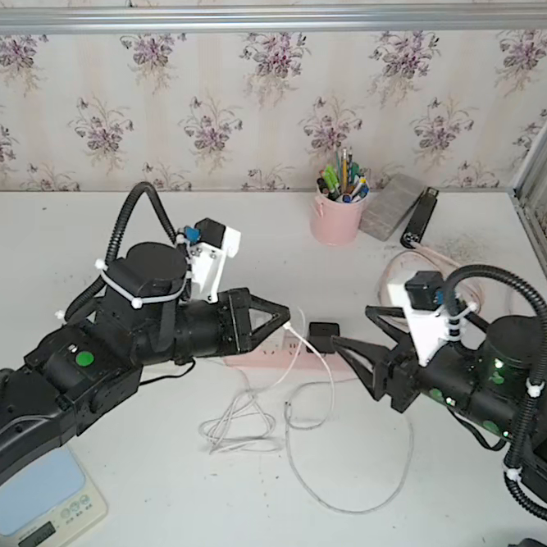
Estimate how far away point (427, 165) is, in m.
1.230
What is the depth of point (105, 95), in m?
1.095
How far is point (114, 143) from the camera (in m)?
1.167
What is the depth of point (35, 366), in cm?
51.0
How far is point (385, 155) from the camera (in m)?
1.205
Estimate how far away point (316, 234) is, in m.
1.148
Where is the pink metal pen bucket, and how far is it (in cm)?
(335, 223), 111.4 cm
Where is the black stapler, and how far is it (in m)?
(424, 206), 1.188 m
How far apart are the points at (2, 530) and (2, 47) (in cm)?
75.2
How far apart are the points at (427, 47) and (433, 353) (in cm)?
64.8
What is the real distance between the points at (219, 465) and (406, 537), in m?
0.273
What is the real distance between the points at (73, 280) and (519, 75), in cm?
88.3
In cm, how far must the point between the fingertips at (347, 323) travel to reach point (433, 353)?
11.1
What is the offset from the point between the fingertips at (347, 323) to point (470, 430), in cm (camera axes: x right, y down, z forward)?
10.8, 9.8, -8.1
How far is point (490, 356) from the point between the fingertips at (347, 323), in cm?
19.0
